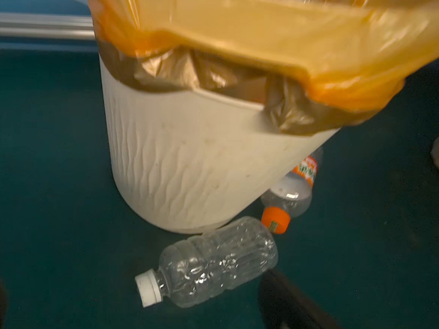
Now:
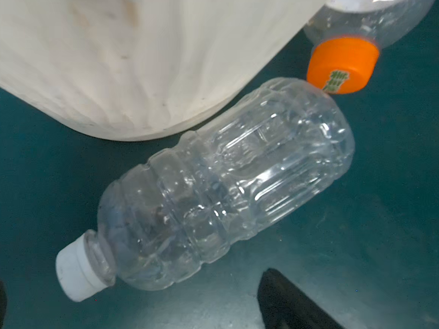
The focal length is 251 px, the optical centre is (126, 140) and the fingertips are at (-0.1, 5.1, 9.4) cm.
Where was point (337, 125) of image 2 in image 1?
[270, 241]
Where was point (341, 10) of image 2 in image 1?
[275, 194]
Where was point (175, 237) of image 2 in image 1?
[200, 277]
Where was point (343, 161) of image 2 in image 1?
[273, 257]
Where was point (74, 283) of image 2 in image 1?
[147, 295]
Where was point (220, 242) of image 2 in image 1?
[220, 284]
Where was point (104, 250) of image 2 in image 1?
[163, 279]
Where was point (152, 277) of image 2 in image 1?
[186, 296]
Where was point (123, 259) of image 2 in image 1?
[173, 285]
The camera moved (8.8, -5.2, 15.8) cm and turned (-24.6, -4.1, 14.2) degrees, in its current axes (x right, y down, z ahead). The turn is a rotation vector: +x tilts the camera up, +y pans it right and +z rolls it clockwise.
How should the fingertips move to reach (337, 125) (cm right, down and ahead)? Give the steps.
In image 1: (270, 241)
Lens distortion: small
Without the rotation = (270, 241) rotated by (24.6, 4.1, -14.2) degrees = (295, 91)
Shift in x = 295 - 337 = -42 px
Pixels from centre = 295 - 126 = 169 px
Depth = (focal length · move right - pixels from centre · move ahead) / shift = (251 · 8.8 - 169 · 15.8) / (-42) = (2208.8 - 2670.2) / (-42) = -461.4 / (-42) = 11.0 cm
Right of the camera = (x - centre x) · depth / focal length = (337 - 126) · 11.0 / 251 = 9.2 cm
Down from the camera = (y - centre y) · depth / focal length = (125 - 140) · 11.0 / 251 = -0.7 cm
From the fingertips = (right, down, depth) - fingertips = (9.2, -0.7, 11.0) - (-0.1, 5.1, 9.4) = (9.3, -5.8, 1.6) cm
Would the fingertips close on that exact spot? no
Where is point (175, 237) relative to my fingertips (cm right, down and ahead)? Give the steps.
In image 1: (200, 277)
Lens distortion: small, but non-square pixels can throw off triangulation
Depth ≈ 11.6 cm
Right of the camera ≈ 2.2 cm
Down from the camera ≈ 4.1 cm
From the fingertips = (right, down, depth) - fingertips = (2.2, 4.1, 11.6) - (-0.1, 5.1, 9.4) = (2.3, -1.0, 2.2) cm
Would the fingertips close on that exact spot? no
